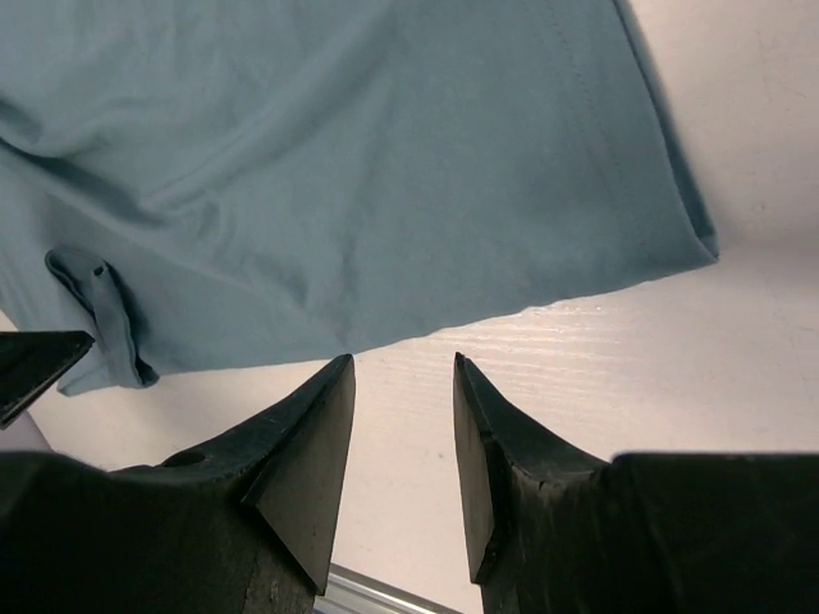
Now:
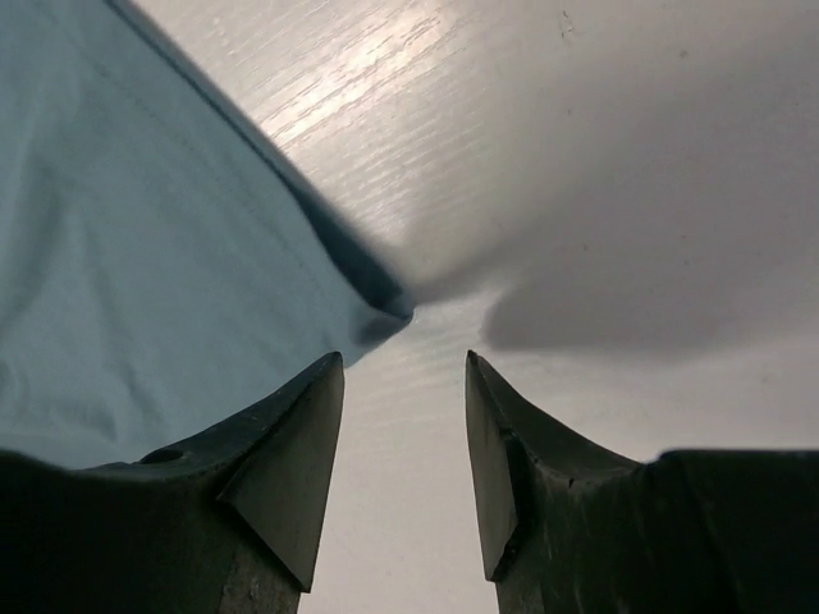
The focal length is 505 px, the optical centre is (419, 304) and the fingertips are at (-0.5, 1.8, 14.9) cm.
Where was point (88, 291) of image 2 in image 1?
[355, 156]
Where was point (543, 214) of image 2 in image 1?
out of view
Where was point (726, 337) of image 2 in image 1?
out of view
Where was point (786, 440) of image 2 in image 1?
out of view
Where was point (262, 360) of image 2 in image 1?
[514, 265]
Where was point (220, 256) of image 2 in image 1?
[526, 153]
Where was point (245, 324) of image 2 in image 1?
[513, 225]
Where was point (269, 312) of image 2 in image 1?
[550, 220]
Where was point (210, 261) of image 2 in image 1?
[511, 156]
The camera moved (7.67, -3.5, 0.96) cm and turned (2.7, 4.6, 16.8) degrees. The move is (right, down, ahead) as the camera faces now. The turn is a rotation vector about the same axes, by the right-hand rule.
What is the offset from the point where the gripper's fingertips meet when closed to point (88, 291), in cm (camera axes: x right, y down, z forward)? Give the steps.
Match in image 1: (355, 156)
Lens distortion: small
Without the rotation = (355, 156) rotated by (-2.7, -4.6, -16.8) degrees = (278, 210)
Disparity in x = 278 - 88 = 190 px
Pixels from centre = 278 - 419 = -141 px
Depth = (focal length * move right - pixels from centre * move ahead) / disparity = (505 * 7.67 - (-141) * 0.96) / 190 = (3873.35 - (-135.36)) / 190 = 4008.71 / 190 = 21.1 cm
Right of the camera ≈ -14.0 cm
Down from the camera ≈ -0.6 cm
From the fingertips = (right, down, depth) - fingertips = (-14.0, -0.6, 21.1) - (-0.5, 1.8, 14.9) = (-13.5, -2.4, 6.2) cm
Would closing now pinch that exact spot? no
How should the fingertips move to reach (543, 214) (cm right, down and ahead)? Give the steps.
Match in image 1: out of view, so can't triangulate
Estimated depth ≈ 13.0 cm
Right of the camera = (x - centre x) * depth / focal length = (543 - 419) * 13.0 / 505 = 3.2 cm
Down from the camera = (y - centre y) * depth / focal length = (214 - 304) * 13.0 / 505 = -2.3 cm
From the fingertips = (right, down, depth) - fingertips = (3.2, -2.3, 13.0) - (-0.5, 1.8, 14.9) = (3.7, -4.1, -1.9) cm
Would closing now pinch that exact spot? no
